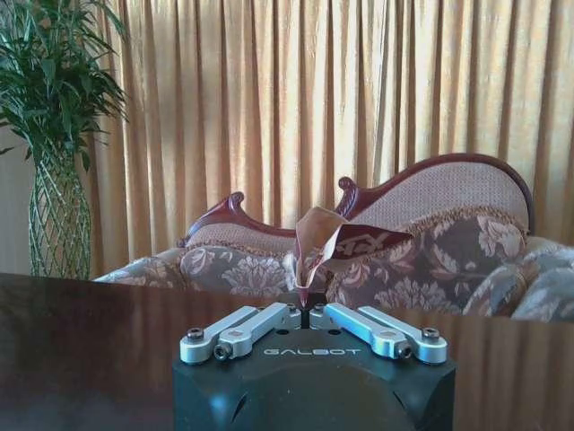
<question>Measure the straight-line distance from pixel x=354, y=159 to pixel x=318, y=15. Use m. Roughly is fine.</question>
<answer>0.90</answer>
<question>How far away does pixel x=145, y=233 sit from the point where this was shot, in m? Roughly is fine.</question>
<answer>2.60</answer>
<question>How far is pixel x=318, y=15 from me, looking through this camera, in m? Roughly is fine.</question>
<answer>2.12</answer>
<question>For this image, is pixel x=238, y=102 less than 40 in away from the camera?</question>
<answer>No.</answer>
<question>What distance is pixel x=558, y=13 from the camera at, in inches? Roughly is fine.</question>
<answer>73</answer>
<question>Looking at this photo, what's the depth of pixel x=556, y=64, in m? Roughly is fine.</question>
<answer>1.89</answer>
